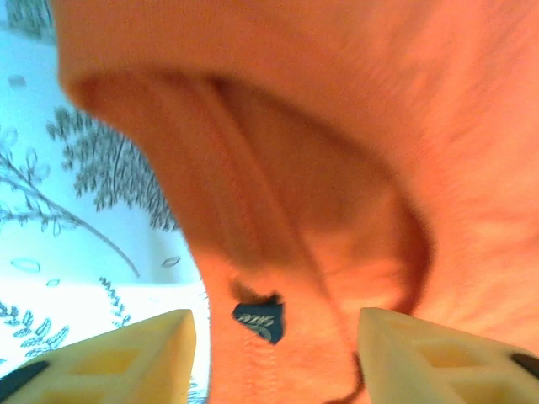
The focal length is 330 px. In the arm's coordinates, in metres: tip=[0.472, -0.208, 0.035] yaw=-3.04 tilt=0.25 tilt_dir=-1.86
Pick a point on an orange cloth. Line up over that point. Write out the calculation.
Orange cloth: at (341, 149)
Going straight down, the gripper lands at: (275, 307)
Offset right in the picture ≈ 0.020 m
Offset up in the picture ≈ 0.048 m
Picture right, in the arm's axes = (cos(yaw), sin(yaw)) = (cos(-3.04), sin(-3.04)) = (-0.995, -0.101)
Picture up, in the arm's axes = (-sin(yaw), cos(yaw)) = (0.101, -0.995)
Move = offset right * picture right + offset up * picture up = 0.020 * (-0.995, -0.101) + 0.048 * (0.101, -0.995) = (-0.015, -0.050) m
Target = tip + move = (0.472, -0.208) + (-0.015, -0.050) = (0.457, -0.258) m
Distance to move = sqrt((-0.015)^2 + (-0.050)^2) = 0.052 m
Lined up before moving (within 0.02 m)? 0.052 >= 0.02, so no
